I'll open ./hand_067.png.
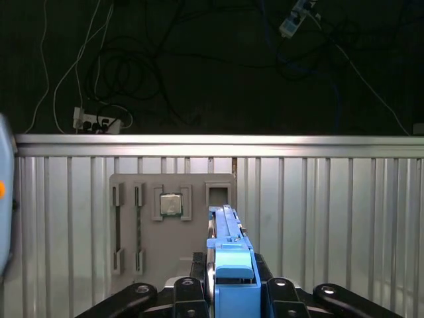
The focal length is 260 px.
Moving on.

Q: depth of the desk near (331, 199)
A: 445 mm
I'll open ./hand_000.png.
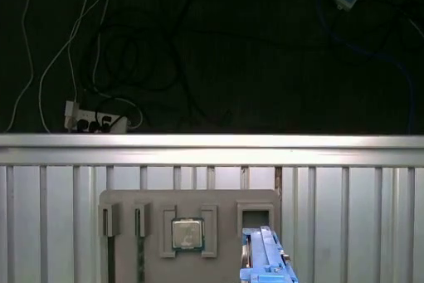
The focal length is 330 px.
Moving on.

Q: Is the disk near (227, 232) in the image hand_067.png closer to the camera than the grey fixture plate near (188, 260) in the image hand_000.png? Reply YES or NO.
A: YES
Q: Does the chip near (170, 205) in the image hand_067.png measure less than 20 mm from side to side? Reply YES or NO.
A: NO
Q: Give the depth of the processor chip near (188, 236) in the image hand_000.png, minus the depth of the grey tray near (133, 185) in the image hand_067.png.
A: -59 mm
